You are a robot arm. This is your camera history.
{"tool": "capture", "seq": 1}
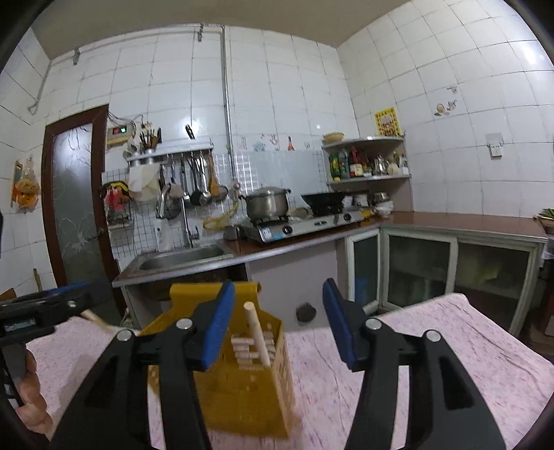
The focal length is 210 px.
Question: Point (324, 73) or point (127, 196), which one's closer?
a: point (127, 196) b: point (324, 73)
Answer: a

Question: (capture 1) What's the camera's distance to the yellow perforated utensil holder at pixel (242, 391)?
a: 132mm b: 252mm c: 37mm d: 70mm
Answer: a

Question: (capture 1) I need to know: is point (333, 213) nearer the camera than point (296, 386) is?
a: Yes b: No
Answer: b

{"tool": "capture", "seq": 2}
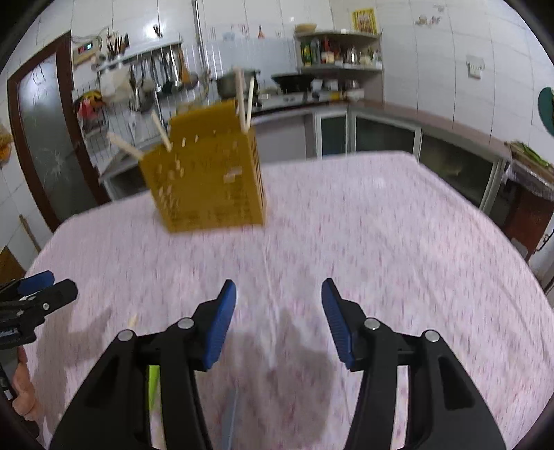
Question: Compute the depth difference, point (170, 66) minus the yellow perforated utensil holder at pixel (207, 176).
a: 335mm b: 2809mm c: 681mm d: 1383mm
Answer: c

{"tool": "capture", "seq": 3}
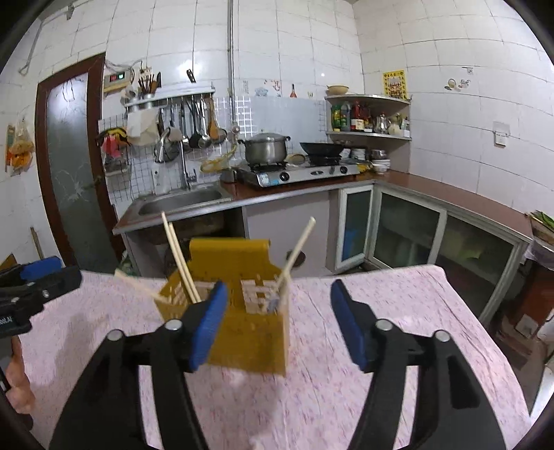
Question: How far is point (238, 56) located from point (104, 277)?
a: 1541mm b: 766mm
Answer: a

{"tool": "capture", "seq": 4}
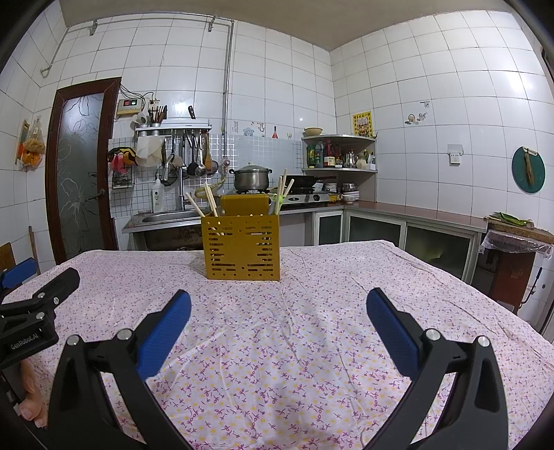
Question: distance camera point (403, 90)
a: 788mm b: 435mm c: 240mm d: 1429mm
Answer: d

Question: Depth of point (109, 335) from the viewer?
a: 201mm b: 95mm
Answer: a

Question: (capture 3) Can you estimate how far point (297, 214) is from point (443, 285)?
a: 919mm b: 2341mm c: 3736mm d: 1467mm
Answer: a

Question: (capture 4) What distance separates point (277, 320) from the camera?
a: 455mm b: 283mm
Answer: b

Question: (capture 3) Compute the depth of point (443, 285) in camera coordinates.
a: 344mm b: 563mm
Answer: a

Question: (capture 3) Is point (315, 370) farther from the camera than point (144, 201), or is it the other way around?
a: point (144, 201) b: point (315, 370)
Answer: a

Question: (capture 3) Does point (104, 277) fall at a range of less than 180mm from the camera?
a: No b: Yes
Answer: a

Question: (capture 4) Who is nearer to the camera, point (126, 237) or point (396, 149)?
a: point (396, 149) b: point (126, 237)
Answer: b

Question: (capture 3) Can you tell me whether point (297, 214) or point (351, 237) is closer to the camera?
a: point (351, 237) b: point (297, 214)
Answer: b

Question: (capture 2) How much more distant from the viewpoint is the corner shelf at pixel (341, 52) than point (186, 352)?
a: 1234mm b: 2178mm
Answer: a

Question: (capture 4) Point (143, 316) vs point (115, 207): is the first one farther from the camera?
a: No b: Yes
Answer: a

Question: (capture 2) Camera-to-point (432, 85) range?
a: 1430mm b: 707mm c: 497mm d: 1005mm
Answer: d

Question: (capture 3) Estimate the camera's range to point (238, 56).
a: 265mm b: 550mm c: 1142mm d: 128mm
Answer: c

